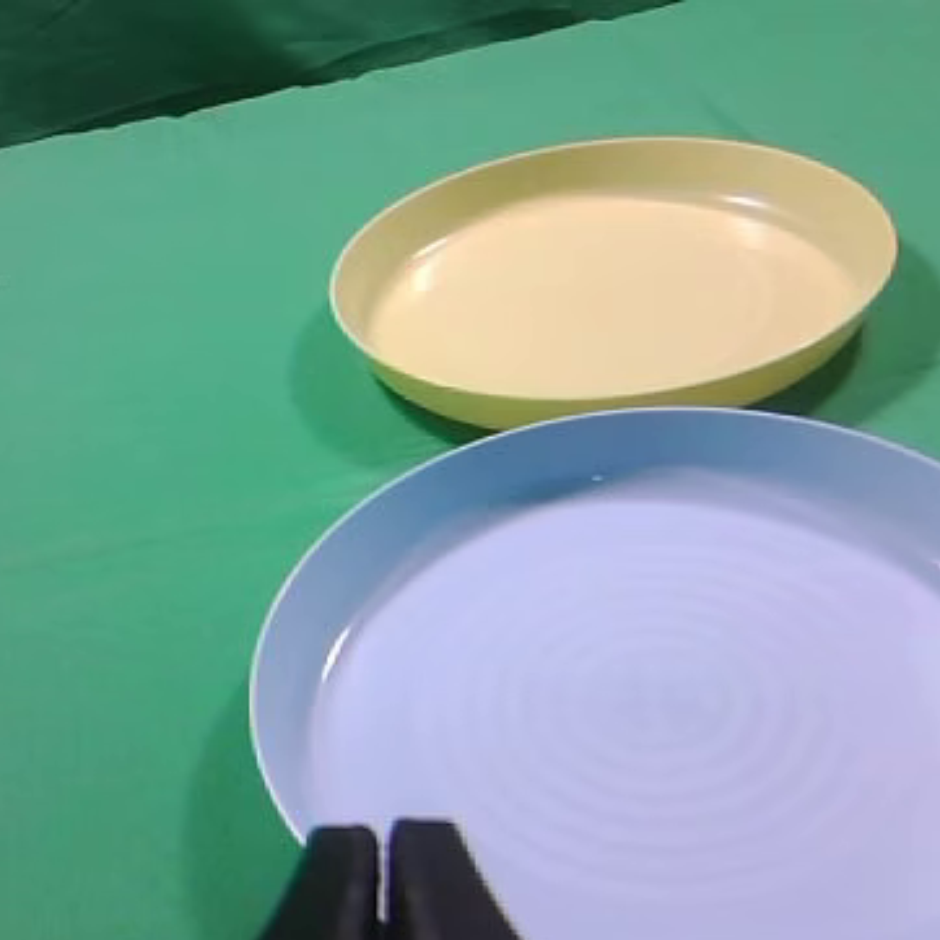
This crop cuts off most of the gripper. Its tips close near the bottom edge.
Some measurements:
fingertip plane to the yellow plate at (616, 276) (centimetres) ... 39.7
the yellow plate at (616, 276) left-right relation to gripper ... right
